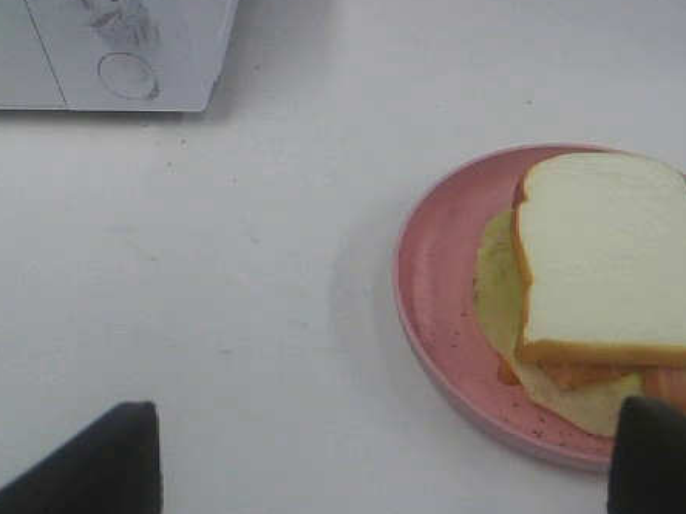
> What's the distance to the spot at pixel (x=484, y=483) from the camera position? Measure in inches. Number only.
14.3
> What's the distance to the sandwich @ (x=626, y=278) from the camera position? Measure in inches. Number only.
14.8
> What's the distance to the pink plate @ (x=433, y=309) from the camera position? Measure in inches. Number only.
16.6
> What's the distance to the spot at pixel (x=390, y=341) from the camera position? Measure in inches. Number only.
16.5
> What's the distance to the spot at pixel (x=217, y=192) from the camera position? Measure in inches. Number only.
19.7
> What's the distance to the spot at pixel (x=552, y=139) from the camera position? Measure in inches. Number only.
20.6
